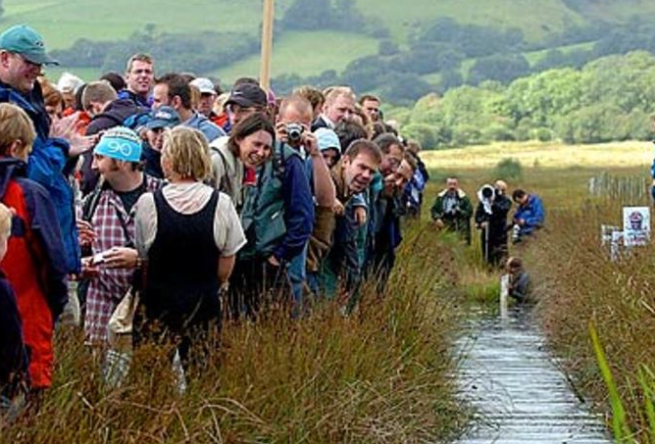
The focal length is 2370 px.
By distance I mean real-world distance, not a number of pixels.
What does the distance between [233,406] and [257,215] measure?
2732 mm

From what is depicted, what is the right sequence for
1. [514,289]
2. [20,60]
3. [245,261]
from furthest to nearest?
[514,289], [245,261], [20,60]

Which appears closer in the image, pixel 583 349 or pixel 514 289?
pixel 583 349

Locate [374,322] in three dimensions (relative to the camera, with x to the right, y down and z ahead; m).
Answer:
(0.23, 0.51, 11.88)

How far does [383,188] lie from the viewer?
49.7 feet

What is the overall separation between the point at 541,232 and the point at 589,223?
6627mm

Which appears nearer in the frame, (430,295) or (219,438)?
(219,438)

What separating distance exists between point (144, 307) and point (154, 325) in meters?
0.43

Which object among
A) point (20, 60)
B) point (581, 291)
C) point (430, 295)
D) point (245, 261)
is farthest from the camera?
point (581, 291)

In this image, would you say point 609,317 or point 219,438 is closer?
point 219,438

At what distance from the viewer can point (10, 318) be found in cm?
783

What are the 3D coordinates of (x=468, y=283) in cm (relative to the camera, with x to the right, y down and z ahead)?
(165, 72, 2780)

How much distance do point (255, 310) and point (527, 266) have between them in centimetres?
1941

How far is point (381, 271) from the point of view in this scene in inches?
559

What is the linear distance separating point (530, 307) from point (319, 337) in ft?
47.2

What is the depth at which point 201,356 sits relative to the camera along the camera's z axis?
946cm

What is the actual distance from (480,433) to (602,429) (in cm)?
79

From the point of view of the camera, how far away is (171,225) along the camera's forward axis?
9.96 metres

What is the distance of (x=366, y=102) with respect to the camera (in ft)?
63.0

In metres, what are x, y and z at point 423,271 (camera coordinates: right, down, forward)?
(0.66, 0.34, 16.47)

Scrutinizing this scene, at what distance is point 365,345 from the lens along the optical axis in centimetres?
1121

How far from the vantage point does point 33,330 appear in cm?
834

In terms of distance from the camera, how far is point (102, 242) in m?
10.2
